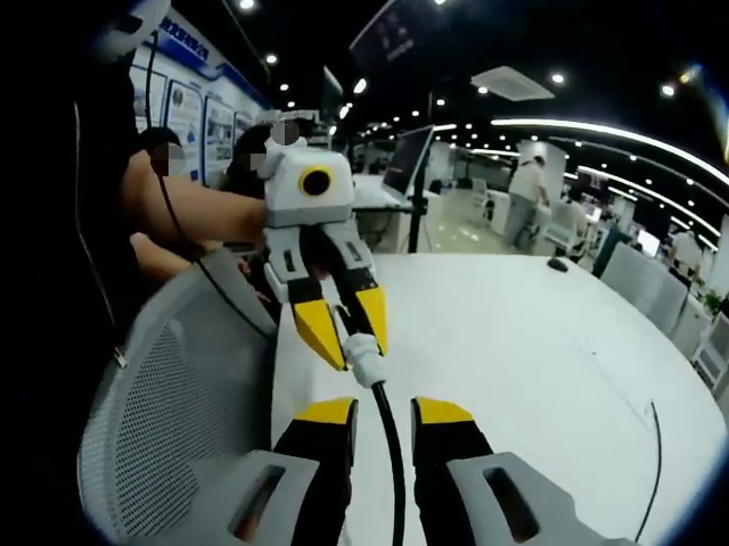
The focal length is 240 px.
3D distance between the point at (367,353) and the point at (558,165)	267 inches.
the point at (563,246) depth from viewpoint	89 inches.
the point at (272,255) depth	7 inches.
nearer item, the point at (558,165) vs the point at (367,353)	The point at (367,353).
lens-to-point at (483,470) distance	2 inches.
the point at (272,255) distance from the point at (563,246)	127 inches.
